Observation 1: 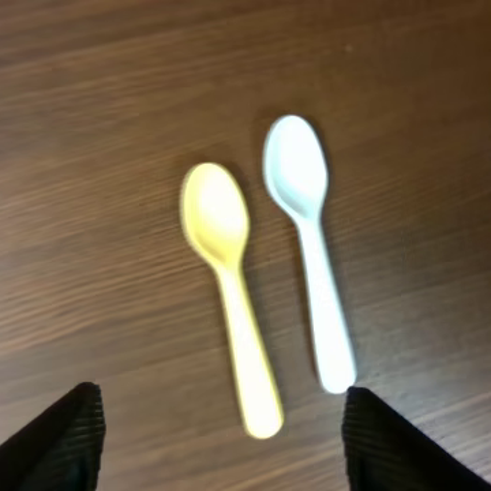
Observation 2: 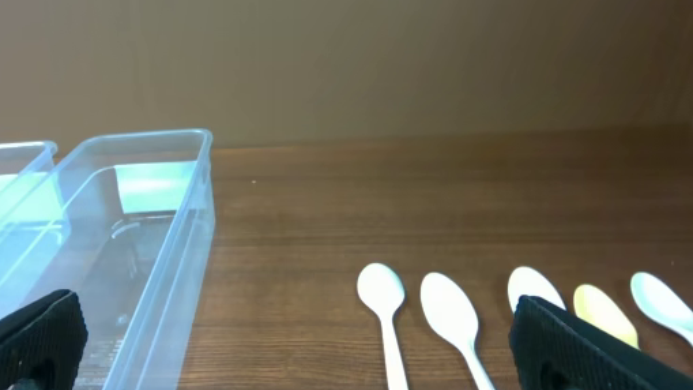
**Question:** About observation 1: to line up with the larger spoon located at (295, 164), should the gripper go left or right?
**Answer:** right

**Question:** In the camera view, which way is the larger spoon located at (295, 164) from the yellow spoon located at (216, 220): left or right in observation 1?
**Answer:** right

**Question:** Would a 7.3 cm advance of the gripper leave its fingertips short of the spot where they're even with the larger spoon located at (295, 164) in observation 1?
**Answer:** yep

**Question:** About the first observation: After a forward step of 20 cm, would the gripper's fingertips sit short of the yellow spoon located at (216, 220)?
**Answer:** nope

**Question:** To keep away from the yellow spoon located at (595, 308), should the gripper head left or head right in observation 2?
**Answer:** left

